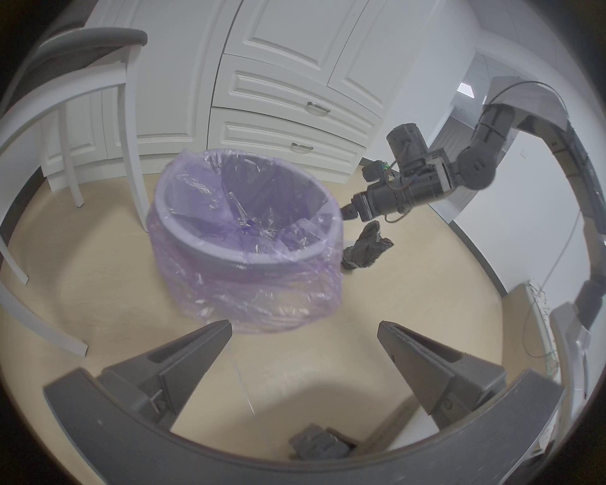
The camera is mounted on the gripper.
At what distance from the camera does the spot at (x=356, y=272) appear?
I'd estimate 50.3cm.

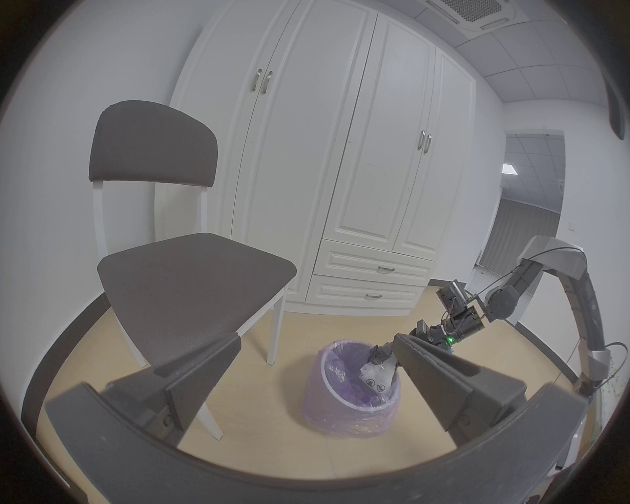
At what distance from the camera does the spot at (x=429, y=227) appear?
I'd estimate 86.0cm.

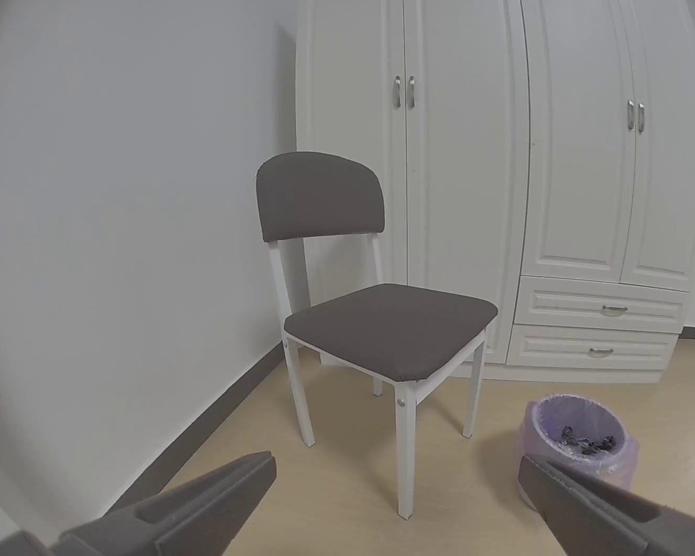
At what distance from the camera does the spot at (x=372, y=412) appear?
I'd estimate 86.5cm.

